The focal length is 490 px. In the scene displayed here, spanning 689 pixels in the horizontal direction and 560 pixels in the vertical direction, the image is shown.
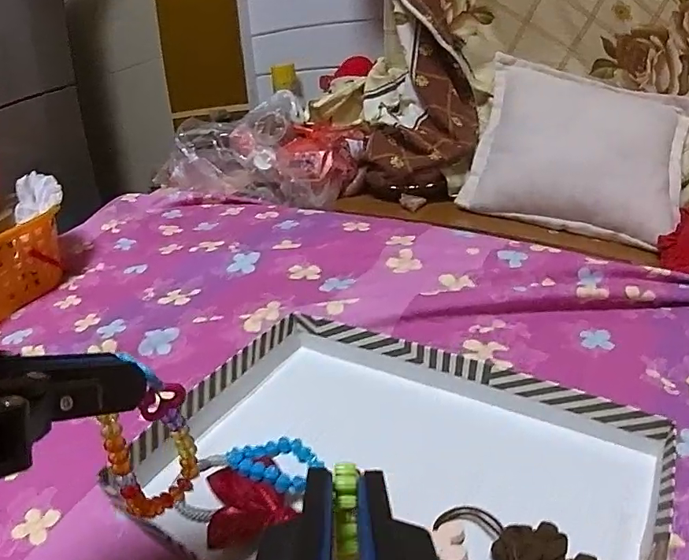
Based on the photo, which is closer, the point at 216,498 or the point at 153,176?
the point at 216,498

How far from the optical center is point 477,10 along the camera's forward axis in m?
0.865

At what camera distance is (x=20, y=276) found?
0.582 meters

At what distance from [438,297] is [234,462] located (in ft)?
0.870

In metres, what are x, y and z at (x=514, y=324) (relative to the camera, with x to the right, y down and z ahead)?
(0.167, 0.040, 0.454)

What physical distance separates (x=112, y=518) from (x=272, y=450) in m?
0.125

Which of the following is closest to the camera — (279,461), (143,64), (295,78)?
(279,461)

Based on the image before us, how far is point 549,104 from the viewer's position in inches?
32.95

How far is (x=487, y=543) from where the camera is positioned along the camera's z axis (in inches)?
9.58

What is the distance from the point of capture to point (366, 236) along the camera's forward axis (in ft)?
2.247

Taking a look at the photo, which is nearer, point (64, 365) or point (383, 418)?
point (64, 365)

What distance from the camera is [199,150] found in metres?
0.948

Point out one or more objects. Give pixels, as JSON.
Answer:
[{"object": "amber beaded bracelet", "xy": [157, 483]}]

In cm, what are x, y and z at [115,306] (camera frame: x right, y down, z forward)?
(-28.8, 2.6, 56.1)

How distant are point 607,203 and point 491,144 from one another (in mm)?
253

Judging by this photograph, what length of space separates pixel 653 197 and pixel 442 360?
608mm

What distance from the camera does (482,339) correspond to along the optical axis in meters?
0.438

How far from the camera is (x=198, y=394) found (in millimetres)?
343
